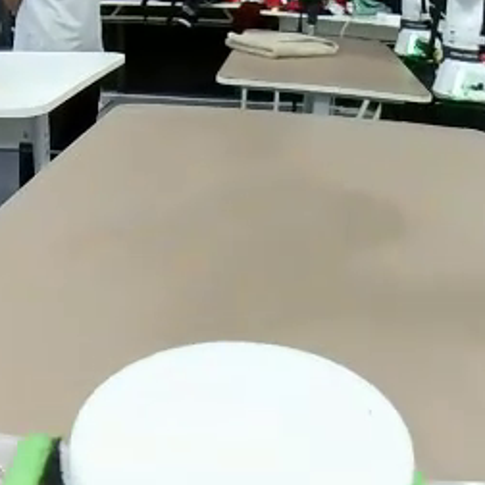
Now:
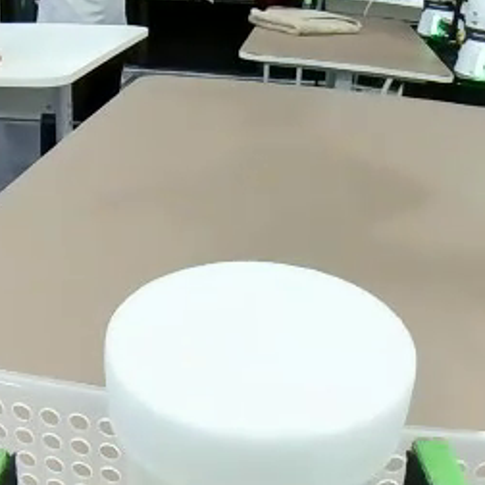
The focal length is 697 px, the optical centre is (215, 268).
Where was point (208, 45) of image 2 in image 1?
[185, 69]
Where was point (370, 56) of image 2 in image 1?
[347, 78]
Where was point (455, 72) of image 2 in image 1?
[433, 91]
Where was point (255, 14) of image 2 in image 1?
[231, 37]
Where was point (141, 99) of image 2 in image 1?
[119, 129]
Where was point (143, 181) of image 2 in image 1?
[121, 216]
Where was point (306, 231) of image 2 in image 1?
[288, 265]
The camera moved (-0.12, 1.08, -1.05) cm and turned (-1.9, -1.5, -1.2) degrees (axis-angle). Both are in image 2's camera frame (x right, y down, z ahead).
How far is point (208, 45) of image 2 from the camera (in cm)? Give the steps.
In image 1: (185, 69)
Lens distortion: too large to triangulate
Estimated depth ≈ 489.6 cm
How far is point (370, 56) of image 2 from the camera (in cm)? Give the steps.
In image 1: (347, 78)
Lens distortion: too large to triangulate
Estimated depth ≈ 195.2 cm
